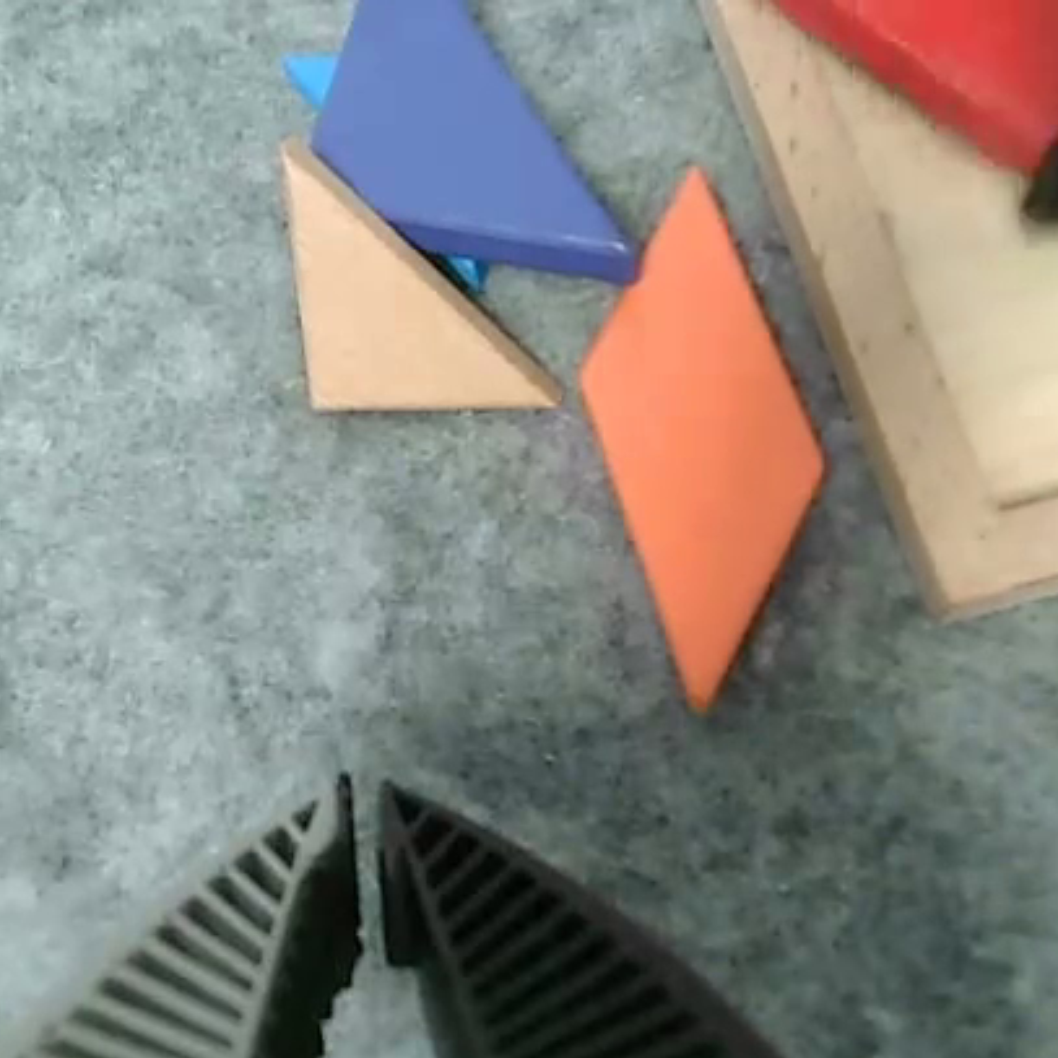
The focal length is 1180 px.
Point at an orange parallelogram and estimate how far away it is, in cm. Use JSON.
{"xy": [700, 456], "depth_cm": 14.1}
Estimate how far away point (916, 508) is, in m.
0.136
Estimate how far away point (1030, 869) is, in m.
0.131
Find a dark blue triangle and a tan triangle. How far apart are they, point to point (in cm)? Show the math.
Dark blue triangle: at (456, 133), depth ≈ 15.6 cm
Tan triangle: at (388, 323), depth ≈ 14.7 cm
Gap in the image plane ≈ 2.8 cm
Depth gap = 15.6 - 14.7 = 0.9 cm
Total distance = √(gap in the image plane² + depth gap²) = √(2.8² + 0.9²) = 2.9 cm
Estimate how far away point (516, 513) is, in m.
0.150
